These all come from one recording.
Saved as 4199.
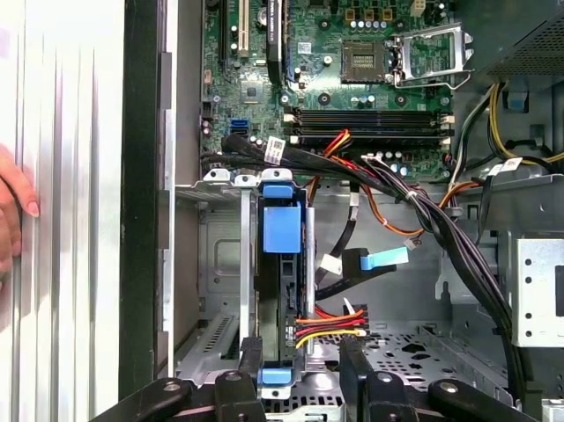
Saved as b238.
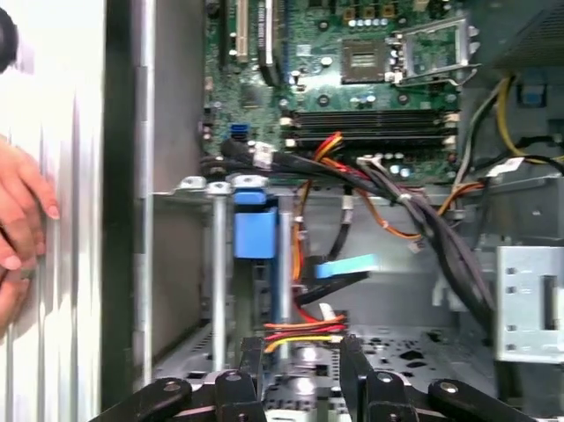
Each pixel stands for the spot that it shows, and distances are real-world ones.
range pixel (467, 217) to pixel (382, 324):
13.2 centimeters
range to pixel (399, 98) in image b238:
32.9 centimeters
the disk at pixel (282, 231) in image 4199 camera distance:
19.8 centimeters
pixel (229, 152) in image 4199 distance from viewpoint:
30.1 centimeters
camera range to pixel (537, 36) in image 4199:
24.8 centimeters
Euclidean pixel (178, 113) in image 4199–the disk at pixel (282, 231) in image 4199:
13.6 centimeters
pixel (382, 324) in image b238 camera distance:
34.5 centimeters
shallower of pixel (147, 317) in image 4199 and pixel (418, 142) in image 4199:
pixel (147, 317) in image 4199
